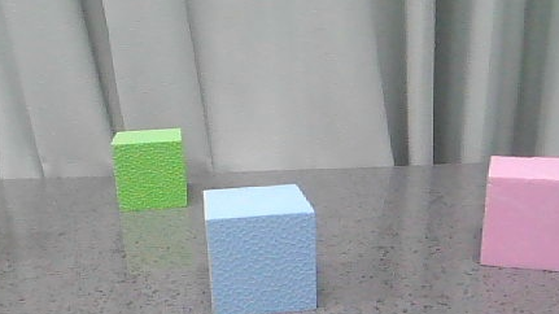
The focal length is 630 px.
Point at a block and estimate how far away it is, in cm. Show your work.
Location: (258, 227)
Edges: (209, 254), (315, 245)
Size in the image = sqrt((315 - 209)^2 + (254 - 245)^2) = 106 px
Physical size ≈ 5.9 cm
Distance = focal length * physical size / size in the image = 630 * 5.9 / 106 = 35.1 cm
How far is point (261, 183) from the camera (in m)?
0.648
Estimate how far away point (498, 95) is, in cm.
68.7
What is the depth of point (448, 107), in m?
0.700
